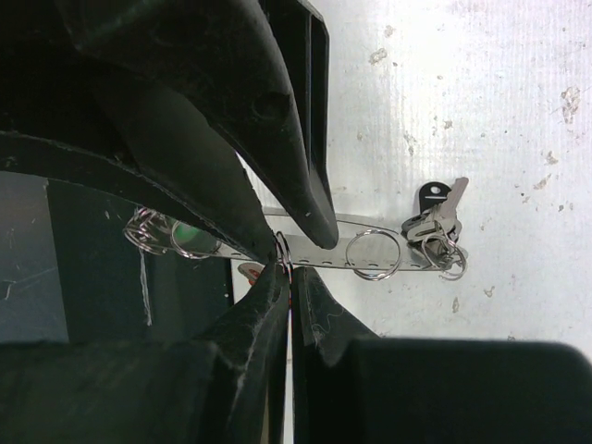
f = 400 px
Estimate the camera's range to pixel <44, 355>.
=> 0.033m
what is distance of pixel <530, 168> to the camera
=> 0.256m
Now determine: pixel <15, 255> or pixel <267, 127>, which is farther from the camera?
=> pixel <15, 255>
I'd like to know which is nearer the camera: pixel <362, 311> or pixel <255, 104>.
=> pixel <255, 104>
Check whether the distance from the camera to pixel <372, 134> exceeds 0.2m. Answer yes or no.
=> yes
